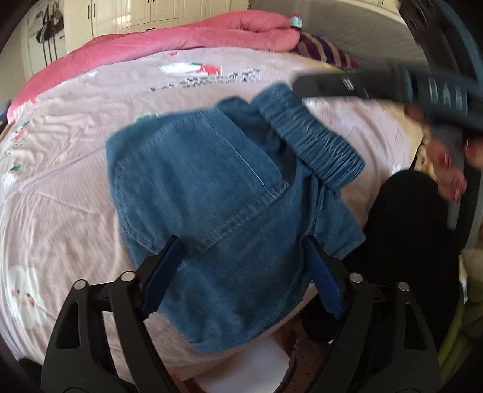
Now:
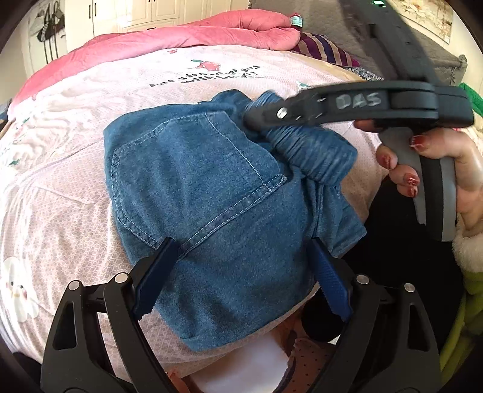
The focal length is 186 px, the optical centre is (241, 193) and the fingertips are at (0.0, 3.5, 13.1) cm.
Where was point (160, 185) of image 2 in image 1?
[164, 194]
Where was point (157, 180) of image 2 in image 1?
[160, 189]
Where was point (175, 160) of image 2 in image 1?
[177, 169]
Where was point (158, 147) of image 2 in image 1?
[161, 156]
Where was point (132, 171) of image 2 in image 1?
[136, 181]
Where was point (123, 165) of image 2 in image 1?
[126, 176]
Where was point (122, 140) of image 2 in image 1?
[125, 151]
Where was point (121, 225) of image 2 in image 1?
[126, 235]
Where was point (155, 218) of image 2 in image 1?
[160, 226]
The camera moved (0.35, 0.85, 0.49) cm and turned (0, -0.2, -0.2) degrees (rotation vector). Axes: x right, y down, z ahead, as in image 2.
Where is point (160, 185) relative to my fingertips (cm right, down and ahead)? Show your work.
Same point in image 1: (164, 194)
Lens distortion: small
Corrected for the turn = (164, 194) rotated by (0, 0.2, 0.2) degrees = (165, 194)
Disparity in y = 194 - 185 = 9 px, too small to triangulate
Depth by eye ≈ 11.9 cm
Right of the camera ≈ -5.5 cm
Down from the camera ≈ -0.5 cm
From the fingertips = (right, down, depth) - fingertips = (-5.5, -0.5, 11.9) - (0.0, 3.5, 13.1) = (-5.5, -4.0, -1.2) cm
Between the fingers? no
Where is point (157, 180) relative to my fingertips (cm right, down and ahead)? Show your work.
Same point in image 1: (160, 189)
Lens distortion: too large to triangulate
Depth by eye ≈ 12.1 cm
Right of the camera ≈ -5.9 cm
Down from the camera ≈ -0.9 cm
From the fingertips = (right, down, depth) - fingertips = (-5.9, -0.9, 12.1) - (0.0, 3.5, 13.1) = (-5.9, -4.4, -1.0) cm
Between the fingers? no
